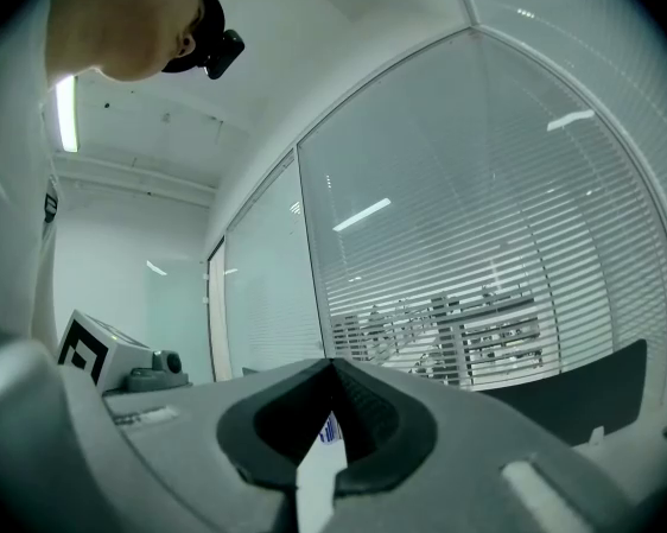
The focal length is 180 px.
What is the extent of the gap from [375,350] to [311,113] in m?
1.480

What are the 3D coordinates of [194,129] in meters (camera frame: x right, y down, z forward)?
(-1.919, -1.885, 1.726)

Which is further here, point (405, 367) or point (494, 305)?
point (405, 367)

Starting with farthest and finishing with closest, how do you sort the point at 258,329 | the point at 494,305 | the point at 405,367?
the point at 258,329 → the point at 405,367 → the point at 494,305

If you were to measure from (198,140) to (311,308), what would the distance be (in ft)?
9.529

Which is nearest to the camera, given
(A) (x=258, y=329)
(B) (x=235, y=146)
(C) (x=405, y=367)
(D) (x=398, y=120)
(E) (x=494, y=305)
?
(E) (x=494, y=305)

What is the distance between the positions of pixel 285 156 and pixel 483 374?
1.542 m

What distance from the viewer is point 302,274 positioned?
873mm

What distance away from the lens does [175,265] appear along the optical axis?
2113 mm

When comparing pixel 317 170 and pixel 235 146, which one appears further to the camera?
pixel 235 146

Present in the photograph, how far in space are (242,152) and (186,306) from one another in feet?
7.241

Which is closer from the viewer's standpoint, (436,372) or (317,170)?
(436,372)

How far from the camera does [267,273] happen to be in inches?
43.26

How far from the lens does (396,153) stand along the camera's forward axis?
0.607 m

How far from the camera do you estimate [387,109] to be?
2.135ft

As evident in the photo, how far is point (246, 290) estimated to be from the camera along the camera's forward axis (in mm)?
1288

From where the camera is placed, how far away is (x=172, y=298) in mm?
1948

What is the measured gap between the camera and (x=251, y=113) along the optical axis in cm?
177.1

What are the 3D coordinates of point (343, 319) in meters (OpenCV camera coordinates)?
(0.040, 0.210, 0.685)

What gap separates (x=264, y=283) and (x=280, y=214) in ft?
1.498

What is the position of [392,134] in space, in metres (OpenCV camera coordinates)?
(0.244, -0.549, 0.626)

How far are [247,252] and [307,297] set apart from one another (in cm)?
82.2

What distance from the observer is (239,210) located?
1.574 m
